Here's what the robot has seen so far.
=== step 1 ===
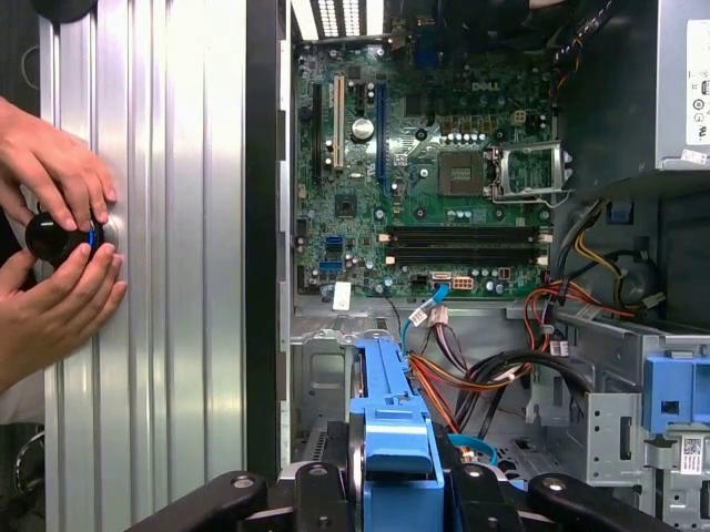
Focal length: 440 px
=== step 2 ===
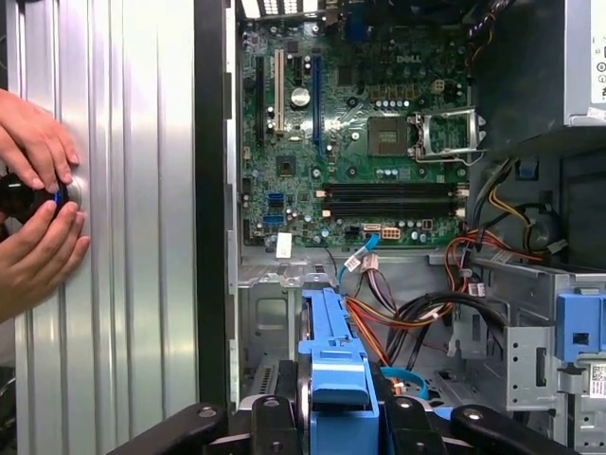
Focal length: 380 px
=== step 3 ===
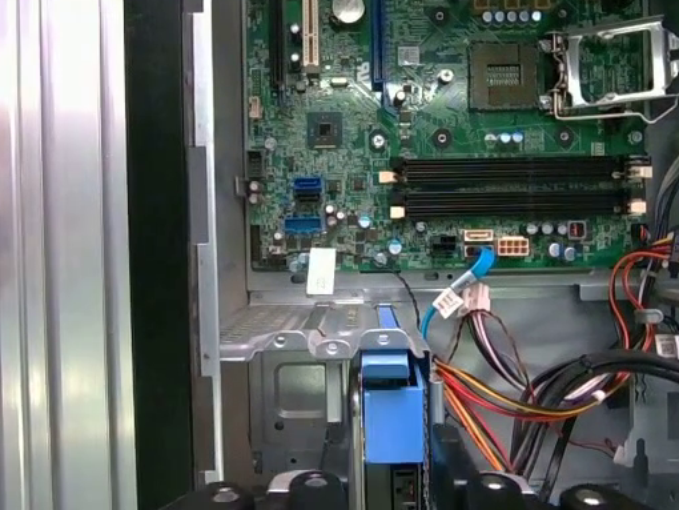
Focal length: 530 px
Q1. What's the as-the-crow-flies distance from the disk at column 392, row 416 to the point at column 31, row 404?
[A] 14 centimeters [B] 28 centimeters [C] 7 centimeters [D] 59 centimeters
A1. [B] 28 centimeters

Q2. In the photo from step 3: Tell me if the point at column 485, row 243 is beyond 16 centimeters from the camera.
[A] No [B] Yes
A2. [B] Yes

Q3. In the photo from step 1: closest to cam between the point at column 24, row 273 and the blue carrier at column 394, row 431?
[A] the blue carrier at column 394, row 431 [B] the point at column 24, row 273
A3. [A] the blue carrier at column 394, row 431

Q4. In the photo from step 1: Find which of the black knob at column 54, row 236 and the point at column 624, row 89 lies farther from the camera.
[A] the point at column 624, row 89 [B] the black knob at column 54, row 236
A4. [B] the black knob at column 54, row 236

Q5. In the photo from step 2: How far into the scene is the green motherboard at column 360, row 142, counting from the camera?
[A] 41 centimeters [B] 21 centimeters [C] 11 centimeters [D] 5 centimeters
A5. [A] 41 centimeters

